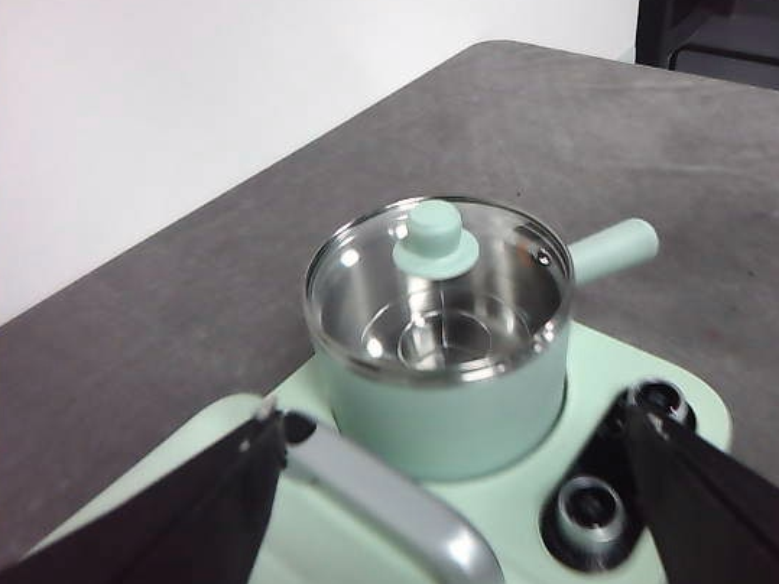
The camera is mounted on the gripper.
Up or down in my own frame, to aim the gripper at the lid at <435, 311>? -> down
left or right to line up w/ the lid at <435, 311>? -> left
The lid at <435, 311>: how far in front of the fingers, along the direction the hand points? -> 297 mm
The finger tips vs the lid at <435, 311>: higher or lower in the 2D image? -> lower
